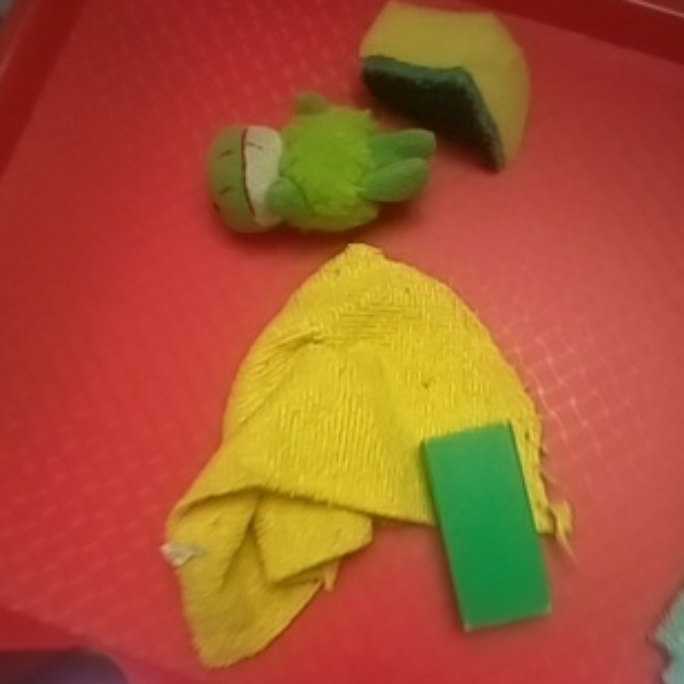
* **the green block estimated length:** 0.060 m
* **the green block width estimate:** 0.029 m
